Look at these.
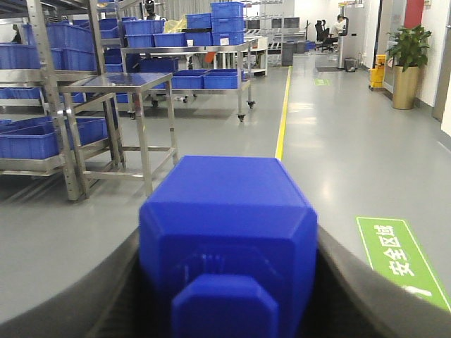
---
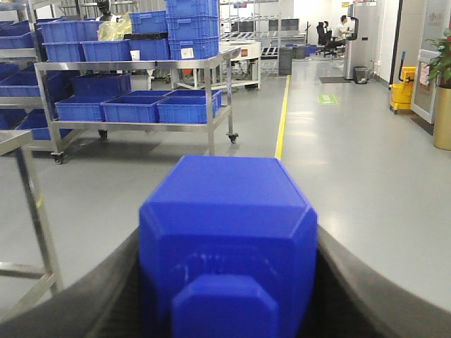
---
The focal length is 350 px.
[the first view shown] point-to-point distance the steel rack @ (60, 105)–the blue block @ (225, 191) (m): 2.30
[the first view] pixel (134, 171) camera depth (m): 2.78
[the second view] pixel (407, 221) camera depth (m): 2.05
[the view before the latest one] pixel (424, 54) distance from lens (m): 4.13
